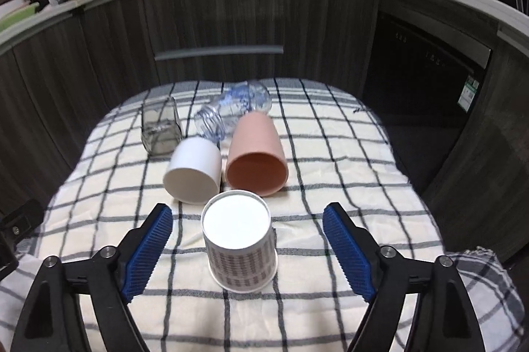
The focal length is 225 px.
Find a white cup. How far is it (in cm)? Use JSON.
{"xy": [195, 174], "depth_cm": 23.9}
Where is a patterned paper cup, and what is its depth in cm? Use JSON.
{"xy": [241, 245], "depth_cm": 13.9}
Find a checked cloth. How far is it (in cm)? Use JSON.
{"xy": [335, 172], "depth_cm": 30.3}
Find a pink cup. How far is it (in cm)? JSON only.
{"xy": [257, 160], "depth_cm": 26.1}
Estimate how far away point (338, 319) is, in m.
0.157
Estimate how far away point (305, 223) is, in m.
0.246
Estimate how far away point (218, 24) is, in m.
0.835
